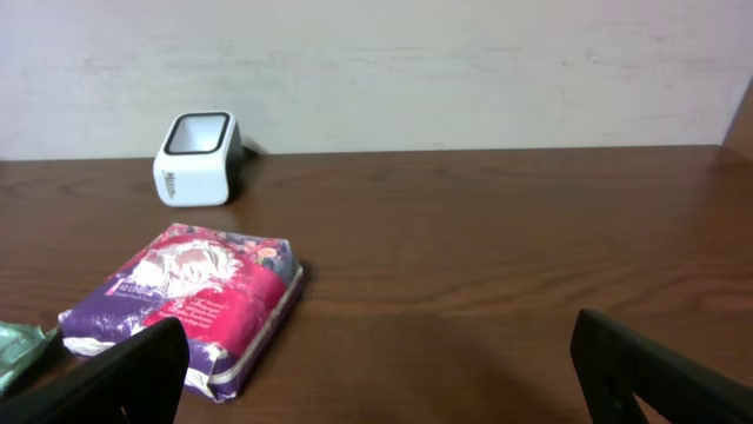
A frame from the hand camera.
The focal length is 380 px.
Q1. How far must you still advance to be level with the mint-green packet (centimeters)? Answer in a sentence.
A1. Counting only the direction the gripper points, the mint-green packet is ahead of the jaw tips by 12.5 centimeters.

Q2. Would a move to the left bring the gripper in line with the mint-green packet? True or false?
A2. True.

